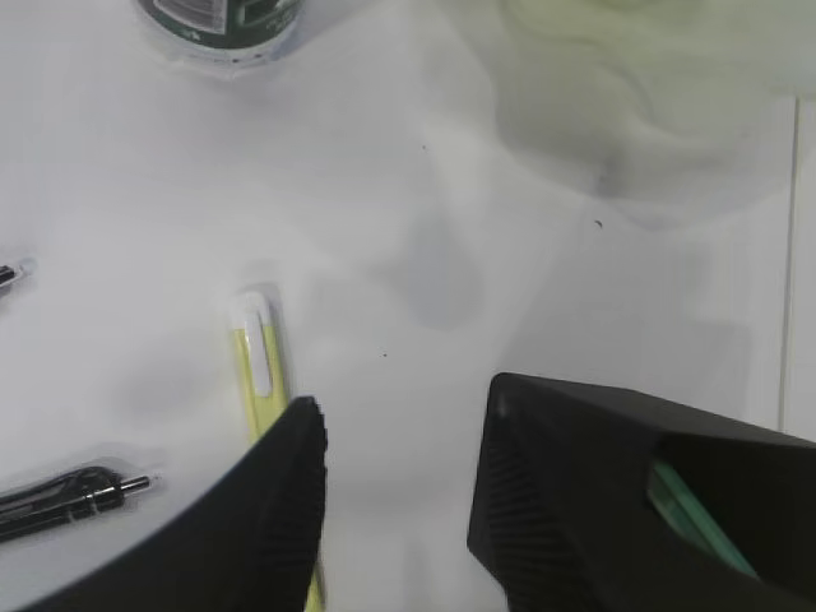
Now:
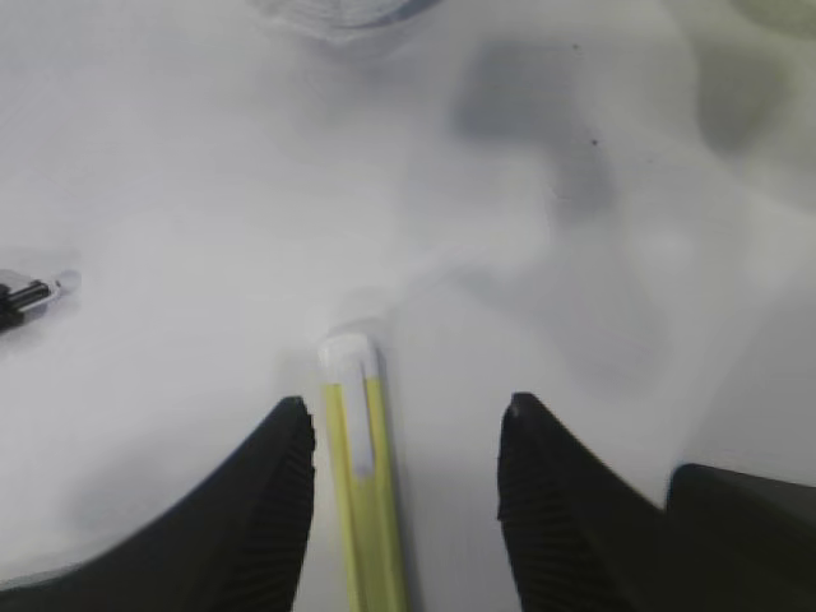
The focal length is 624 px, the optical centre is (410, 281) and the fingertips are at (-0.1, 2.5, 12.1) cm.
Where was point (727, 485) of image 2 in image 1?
[532, 385]
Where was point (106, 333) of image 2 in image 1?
[61, 303]
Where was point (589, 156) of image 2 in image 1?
[422, 159]
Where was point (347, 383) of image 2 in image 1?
[249, 328]
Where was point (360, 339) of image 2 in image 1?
[257, 297]
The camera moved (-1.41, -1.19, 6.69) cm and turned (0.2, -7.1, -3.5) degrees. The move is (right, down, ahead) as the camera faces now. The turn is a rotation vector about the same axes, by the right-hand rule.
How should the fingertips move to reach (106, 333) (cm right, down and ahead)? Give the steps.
In image 1: (61, 303)
Lens distortion: small
Without the rotation = (61, 303) rotated by (-0.2, 7.1, 3.5) degrees = (156, 286)
Parallax in x = 156 - 106 = 50 px
Pixels from centre = 156 - 410 = -254 px
Depth = (focal length * move right - pixels from centre * move ahead) / parallax = (624 * (-1.41) - (-254) * 6.69) / 50 = (-879.84 - (-1699.26)) / 50 = 819.42 / 50 = 16.4 cm
Right of the camera = (x - centre x) * depth / focal length = (106 - 410) * 16.4 / 624 = -8.0 cm
Down from the camera = (y - centre y) * depth / focal length = (333 - 281) * 16.4 / 624 = 1.4 cm
From the fingertips = (right, down, depth) - fingertips = (-8.0, 1.4, 16.4) - (-0.1, 2.5, 12.1) = (-7.9, -1.1, 4.3) cm
Between the fingers? no
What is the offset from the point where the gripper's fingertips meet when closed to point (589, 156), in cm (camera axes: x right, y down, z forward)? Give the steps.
In image 1: (422, 159)
Lens distortion: small
Without the rotation = (422, 159) rotated by (-0.2, 7.1, 3.5) degrees = (507, 163)
Parallax in x = 507 - 589 = -82 px
Pixels from centre = 507 - 410 = 97 px
Depth = (focal length * move right - pixels from centre * move ahead) / parallax = (624 * (-1.41) - 97 * 6.69) / (-82) = (-879.84 - 648.93) / (-82) = -1528.77 / (-82) = 18.6 cm
Right of the camera = (x - centre x) * depth / focal length = (589 - 410) * 18.6 / 624 = 5.3 cm
Down from the camera = (y - centre y) * depth / focal length = (156 - 281) * 18.6 / 624 = -3.7 cm
From the fingertips = (right, down, depth) - fingertips = (5.3, -3.7, 18.6) - (-0.1, 2.5, 12.1) = (5.4, -6.2, 6.5) cm
Between the fingers? no
